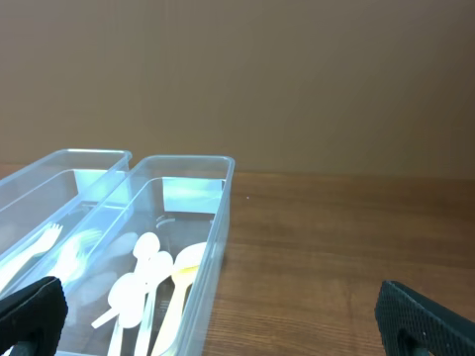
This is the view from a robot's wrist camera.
What is the lateral distance, with direction, from the gripper tips to the spoons at (150, 282)? Answer: 8 cm left
What's the remaining forward stroke to the spoons at (150, 282)? Answer: 20 cm
